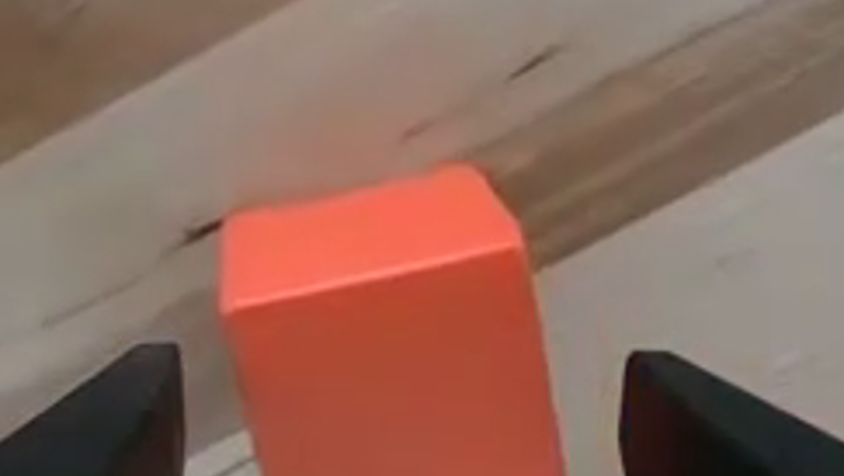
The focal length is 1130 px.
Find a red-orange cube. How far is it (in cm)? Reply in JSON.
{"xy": [387, 349], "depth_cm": 10.9}
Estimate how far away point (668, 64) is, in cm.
13.1
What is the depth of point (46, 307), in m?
0.132
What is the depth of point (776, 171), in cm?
13.5
